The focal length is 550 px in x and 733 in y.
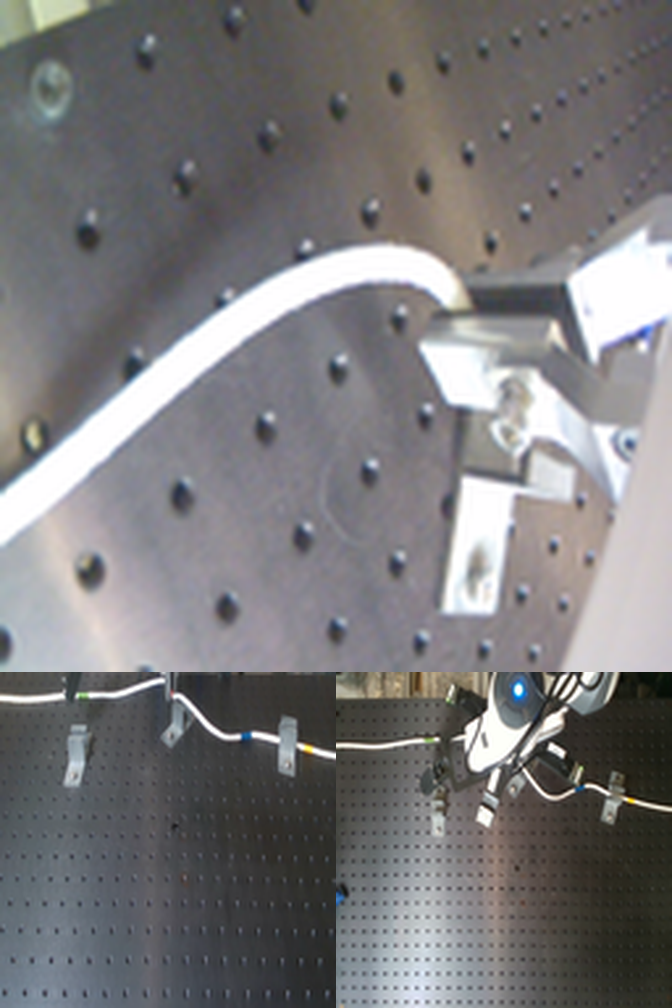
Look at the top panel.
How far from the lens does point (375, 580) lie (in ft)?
0.498

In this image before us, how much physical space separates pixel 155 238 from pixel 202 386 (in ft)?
0.090

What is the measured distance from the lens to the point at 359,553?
0.149 m

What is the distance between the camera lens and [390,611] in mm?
155

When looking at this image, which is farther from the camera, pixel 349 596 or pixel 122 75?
pixel 349 596

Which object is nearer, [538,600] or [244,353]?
[244,353]

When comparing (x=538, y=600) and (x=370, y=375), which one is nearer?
(x=370, y=375)

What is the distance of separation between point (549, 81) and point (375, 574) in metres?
0.167

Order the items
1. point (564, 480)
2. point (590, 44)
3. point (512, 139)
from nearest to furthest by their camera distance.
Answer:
point (564, 480)
point (512, 139)
point (590, 44)

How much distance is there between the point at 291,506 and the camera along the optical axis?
137 millimetres

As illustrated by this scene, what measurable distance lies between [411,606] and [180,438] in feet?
0.275

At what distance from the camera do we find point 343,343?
147 millimetres

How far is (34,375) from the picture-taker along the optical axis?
10.2 cm

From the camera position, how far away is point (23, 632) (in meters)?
0.098

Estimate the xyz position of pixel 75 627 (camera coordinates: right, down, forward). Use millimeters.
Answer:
(-55, 47, 104)

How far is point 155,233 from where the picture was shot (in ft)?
0.387

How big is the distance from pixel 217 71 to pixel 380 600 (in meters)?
0.117

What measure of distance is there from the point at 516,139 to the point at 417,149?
56 millimetres

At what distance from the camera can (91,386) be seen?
0.109 m

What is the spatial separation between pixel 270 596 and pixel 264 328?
0.166 feet

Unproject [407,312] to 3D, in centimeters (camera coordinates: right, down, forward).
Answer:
(2.2, -0.5, 16.1)

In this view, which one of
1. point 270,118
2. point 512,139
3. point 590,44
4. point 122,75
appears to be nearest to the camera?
point 122,75

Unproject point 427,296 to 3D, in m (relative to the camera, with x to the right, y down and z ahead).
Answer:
(0.029, -0.009, 0.166)
